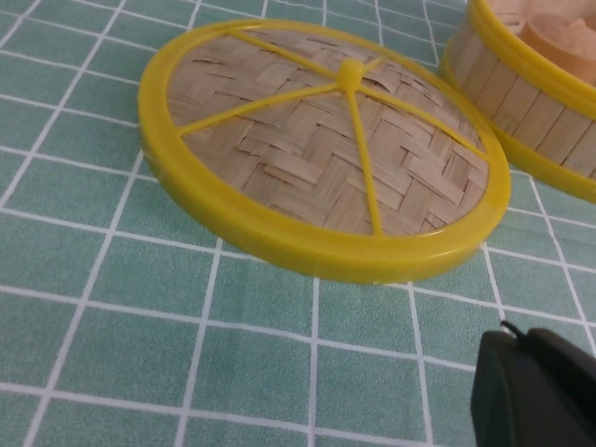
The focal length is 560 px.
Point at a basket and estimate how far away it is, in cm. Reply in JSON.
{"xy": [552, 125], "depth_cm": 34.9}
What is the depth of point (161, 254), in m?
0.249
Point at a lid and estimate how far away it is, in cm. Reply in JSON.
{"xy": [322, 156], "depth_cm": 28.2}
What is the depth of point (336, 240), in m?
0.257
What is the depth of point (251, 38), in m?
0.348
